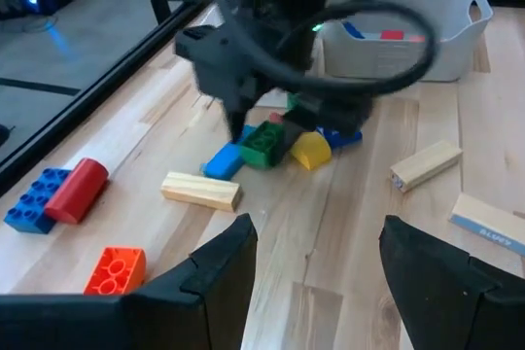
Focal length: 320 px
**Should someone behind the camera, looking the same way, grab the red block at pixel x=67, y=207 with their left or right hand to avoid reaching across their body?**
left

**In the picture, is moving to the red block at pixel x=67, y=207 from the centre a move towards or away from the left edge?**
towards

